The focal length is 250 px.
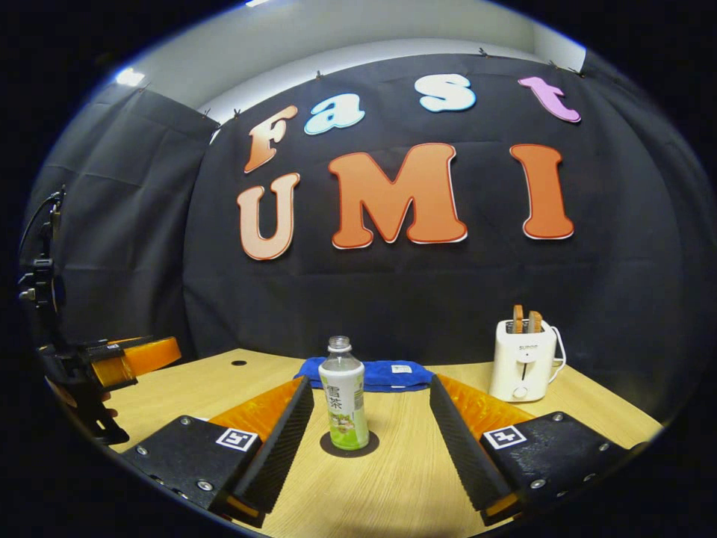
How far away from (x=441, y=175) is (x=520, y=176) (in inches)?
8.23

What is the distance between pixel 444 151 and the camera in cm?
52.3

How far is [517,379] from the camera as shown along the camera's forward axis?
0.296 m

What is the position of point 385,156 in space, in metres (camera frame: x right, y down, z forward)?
(0.071, -0.349, 0.583)

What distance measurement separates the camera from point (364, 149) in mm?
610

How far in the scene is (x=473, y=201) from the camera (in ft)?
1.644

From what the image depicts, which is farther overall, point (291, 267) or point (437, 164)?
point (291, 267)

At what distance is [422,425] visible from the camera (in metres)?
0.308

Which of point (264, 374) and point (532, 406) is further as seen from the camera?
point (264, 374)

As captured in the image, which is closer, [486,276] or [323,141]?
[486,276]

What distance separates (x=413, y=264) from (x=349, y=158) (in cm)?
38.9

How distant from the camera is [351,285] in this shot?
62.5cm

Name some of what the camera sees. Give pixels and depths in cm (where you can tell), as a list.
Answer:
- water bottle [342, 405]
- wooden table [402, 477]
- blue cloth [381, 373]: 49.7 cm
- white toaster [522, 358]: 29.1 cm
- dark round coaster [348, 453]: 24.7 cm

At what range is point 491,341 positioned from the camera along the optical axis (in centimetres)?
50.8

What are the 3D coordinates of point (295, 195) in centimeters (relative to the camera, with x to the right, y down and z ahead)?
(-19.6, -25.8, 69.0)

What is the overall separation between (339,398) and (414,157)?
617 mm

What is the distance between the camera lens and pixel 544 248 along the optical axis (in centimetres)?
43.6

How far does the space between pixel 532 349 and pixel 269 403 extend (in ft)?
1.254
